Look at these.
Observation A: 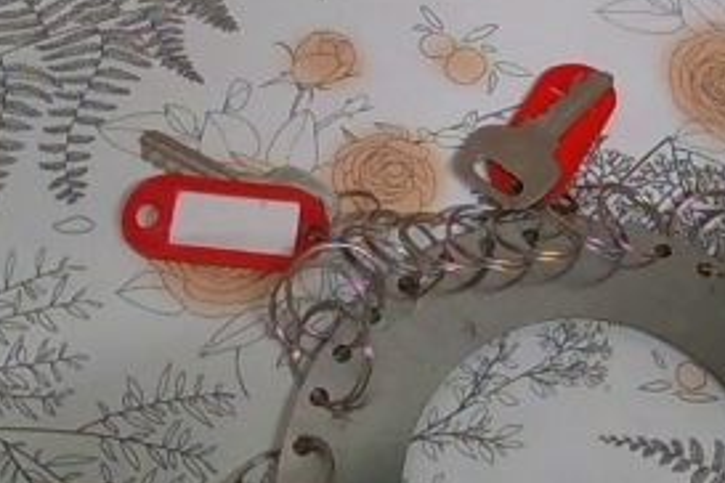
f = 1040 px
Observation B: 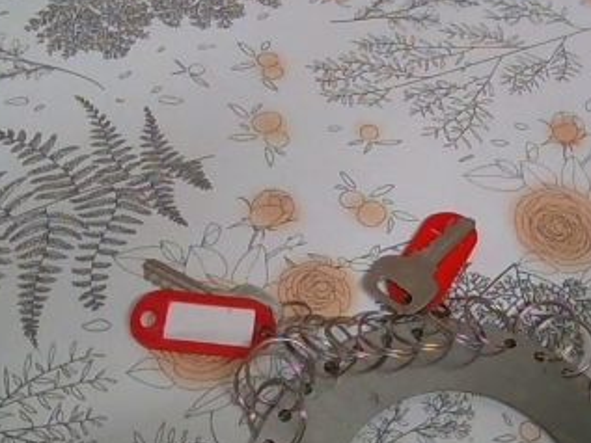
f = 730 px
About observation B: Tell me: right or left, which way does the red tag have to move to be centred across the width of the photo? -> Left.
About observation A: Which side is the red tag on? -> Right.
